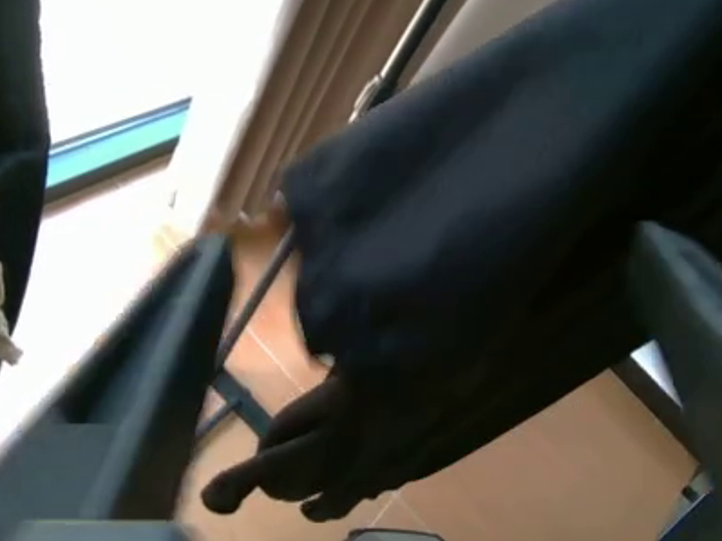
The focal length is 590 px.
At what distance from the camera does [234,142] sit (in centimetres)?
111.3

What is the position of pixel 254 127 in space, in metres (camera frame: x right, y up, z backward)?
(-0.199, 0.269, -1.112)

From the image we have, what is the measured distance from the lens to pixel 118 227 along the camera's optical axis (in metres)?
1.313

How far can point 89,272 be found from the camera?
4.052ft

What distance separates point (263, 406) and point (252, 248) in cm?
39.8

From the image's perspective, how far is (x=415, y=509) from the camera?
1.249 m

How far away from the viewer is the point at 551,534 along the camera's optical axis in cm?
134.3

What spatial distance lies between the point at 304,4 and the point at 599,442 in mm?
1309

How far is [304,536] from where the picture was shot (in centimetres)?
114.1

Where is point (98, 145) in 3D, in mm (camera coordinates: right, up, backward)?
(-589, 282, -1350)

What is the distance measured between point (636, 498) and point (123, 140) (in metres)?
1.565

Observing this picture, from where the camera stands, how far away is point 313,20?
3.053 feet

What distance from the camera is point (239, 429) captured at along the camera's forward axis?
1205mm

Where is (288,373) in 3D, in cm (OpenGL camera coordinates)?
(-15.8, -22.8, -131.2)

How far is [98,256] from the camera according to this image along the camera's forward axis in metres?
1.260

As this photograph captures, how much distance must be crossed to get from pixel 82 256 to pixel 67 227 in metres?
0.075
